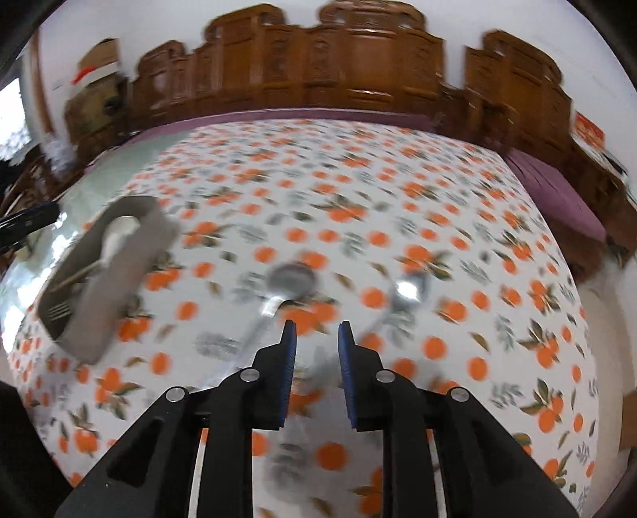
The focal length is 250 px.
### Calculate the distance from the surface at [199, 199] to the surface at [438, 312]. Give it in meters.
Somewhere around 0.337 m.

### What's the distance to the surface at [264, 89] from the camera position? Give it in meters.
Around 1.018 m.

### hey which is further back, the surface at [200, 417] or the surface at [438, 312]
The more distant is the surface at [438, 312].

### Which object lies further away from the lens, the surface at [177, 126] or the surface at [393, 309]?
The surface at [177, 126] is the farther one.

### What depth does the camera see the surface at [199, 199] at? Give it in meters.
I'd estimate 0.322 m.

